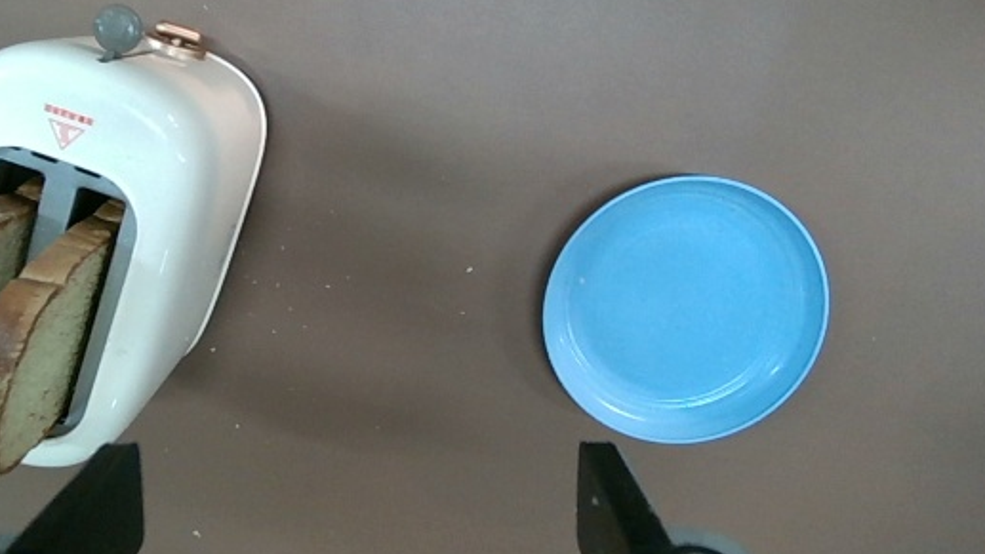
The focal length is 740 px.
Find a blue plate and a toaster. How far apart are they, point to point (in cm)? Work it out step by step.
Blue plate: at (684, 301), depth ~ 53.4 cm
Toaster: at (151, 122), depth ~ 35.3 cm
Difference across the image ~ 34.3 cm
Depth difference = 53.4 - 35.3 = 18.1 cm
Total distance = sqrt(difference across the image**2 + depth difference**2) = sqrt(34.3**2 + 18.1**2) = 38.8 cm
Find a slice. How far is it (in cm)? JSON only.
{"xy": [33, 332], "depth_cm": 30.7}
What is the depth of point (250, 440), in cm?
56.4
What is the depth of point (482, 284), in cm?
53.7
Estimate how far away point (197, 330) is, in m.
0.510
